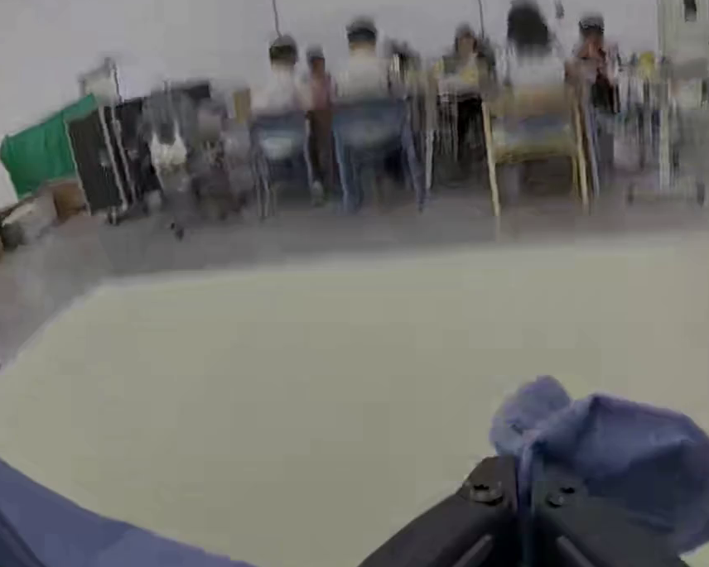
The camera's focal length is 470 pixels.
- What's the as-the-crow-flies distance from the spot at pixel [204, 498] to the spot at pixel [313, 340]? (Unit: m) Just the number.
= 0.306
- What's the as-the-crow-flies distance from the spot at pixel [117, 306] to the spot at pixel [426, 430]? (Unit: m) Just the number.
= 0.946
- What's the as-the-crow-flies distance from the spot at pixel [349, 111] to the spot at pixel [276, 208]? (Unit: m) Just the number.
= 0.876
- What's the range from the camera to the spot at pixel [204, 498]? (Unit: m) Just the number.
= 0.530
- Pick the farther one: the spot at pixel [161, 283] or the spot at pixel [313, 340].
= spot at pixel [161, 283]
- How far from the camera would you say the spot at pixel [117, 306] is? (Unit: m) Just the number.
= 1.151
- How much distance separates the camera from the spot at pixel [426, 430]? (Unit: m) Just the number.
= 0.517
